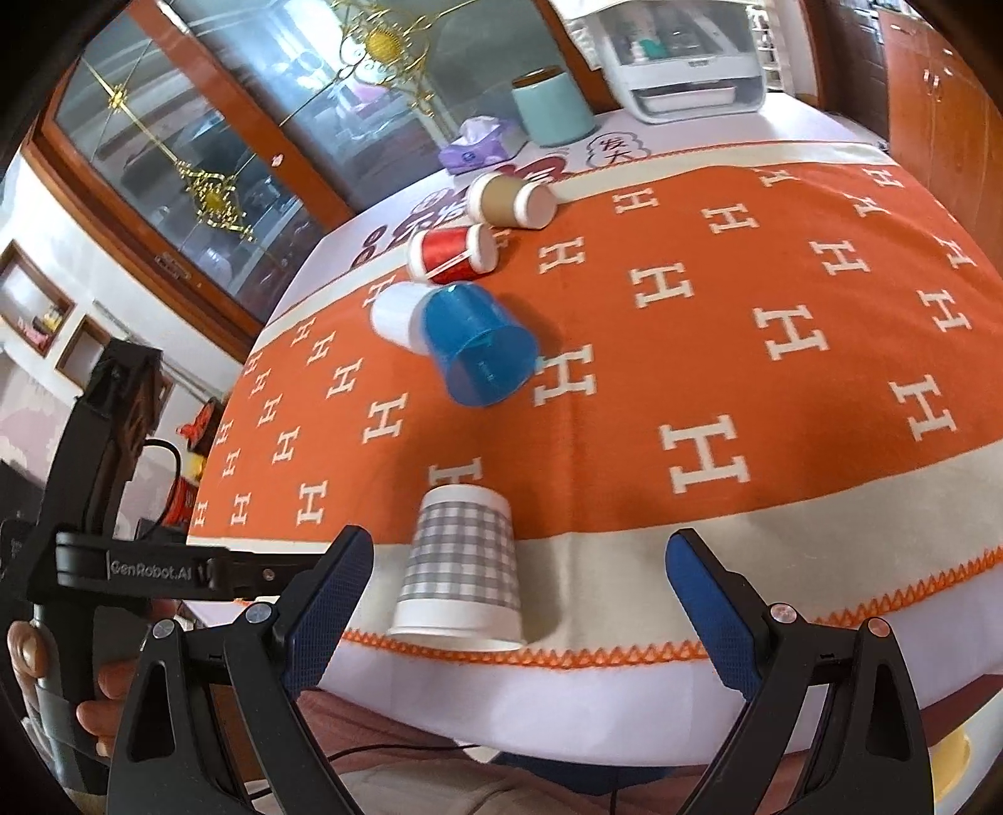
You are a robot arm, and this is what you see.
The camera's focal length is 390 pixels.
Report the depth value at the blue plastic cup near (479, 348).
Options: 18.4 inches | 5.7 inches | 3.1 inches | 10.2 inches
10.2 inches
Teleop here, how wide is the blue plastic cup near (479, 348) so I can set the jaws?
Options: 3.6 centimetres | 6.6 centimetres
6.6 centimetres
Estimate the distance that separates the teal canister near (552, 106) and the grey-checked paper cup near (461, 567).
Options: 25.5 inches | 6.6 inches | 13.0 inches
25.5 inches
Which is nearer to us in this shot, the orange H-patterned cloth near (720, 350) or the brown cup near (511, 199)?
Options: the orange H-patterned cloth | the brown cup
the orange H-patterned cloth
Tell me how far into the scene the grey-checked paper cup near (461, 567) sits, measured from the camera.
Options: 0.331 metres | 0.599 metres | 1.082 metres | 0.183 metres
0.183 metres
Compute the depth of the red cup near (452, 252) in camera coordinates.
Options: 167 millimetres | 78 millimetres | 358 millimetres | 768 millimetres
358 millimetres
